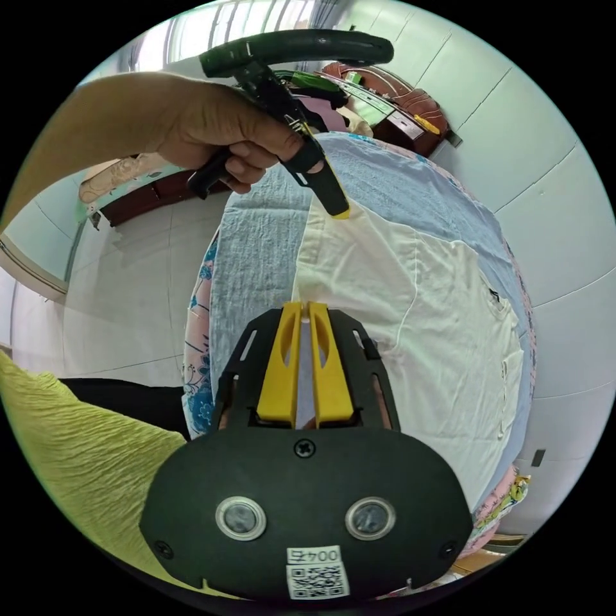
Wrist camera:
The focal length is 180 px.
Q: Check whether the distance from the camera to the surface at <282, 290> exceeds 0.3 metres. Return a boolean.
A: False
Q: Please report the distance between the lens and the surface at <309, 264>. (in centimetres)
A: 22.1 centimetres.
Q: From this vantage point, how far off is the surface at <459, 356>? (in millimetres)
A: 242 millimetres.
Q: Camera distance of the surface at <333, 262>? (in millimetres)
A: 230 millimetres.
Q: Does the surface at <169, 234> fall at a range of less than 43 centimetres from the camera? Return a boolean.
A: False
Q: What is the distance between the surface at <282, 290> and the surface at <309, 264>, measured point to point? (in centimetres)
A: 5.0 centimetres.
